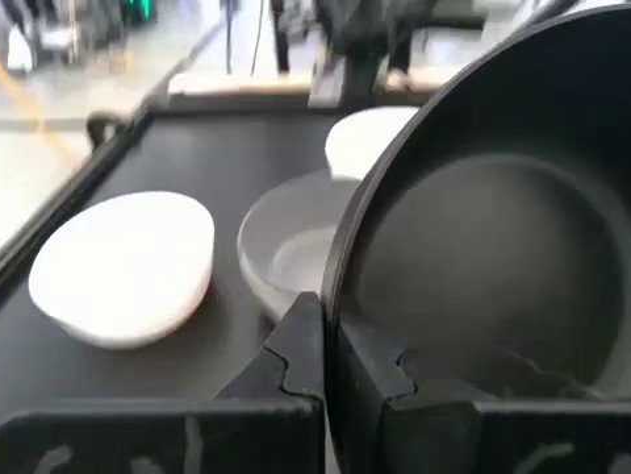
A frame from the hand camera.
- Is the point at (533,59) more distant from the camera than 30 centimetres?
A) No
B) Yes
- A)
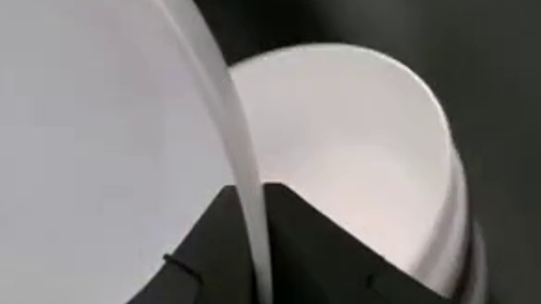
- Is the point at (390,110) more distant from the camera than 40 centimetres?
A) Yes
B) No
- B)
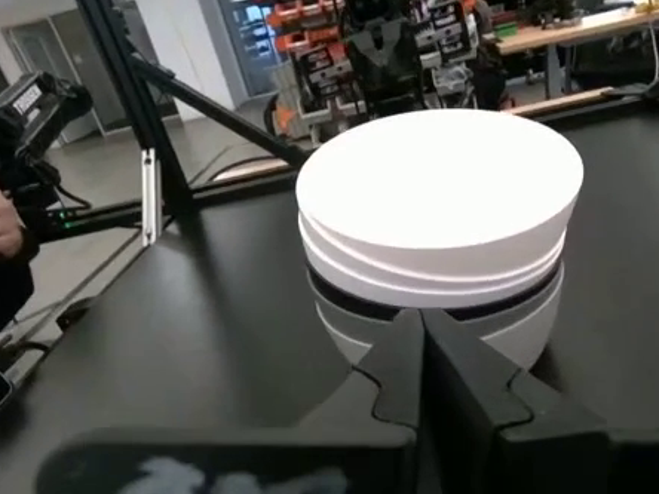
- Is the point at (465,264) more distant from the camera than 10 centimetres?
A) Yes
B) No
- A)
